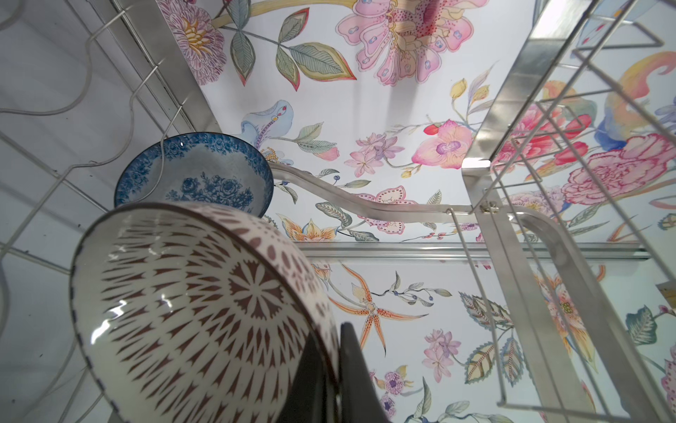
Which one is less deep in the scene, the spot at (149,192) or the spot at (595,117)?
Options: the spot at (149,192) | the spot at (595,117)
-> the spot at (149,192)
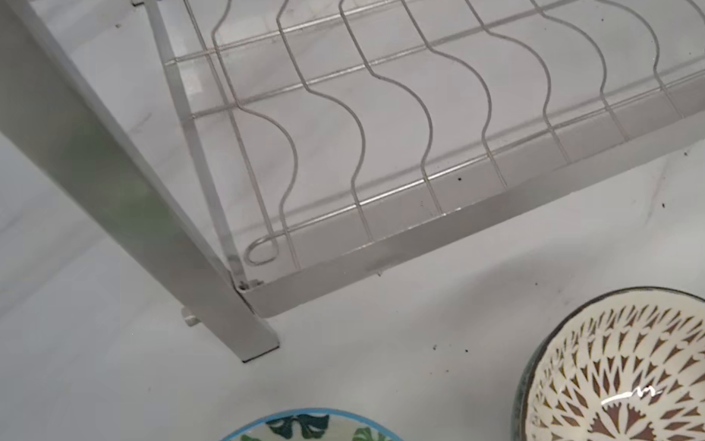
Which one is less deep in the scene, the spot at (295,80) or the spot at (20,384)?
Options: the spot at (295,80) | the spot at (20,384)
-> the spot at (20,384)
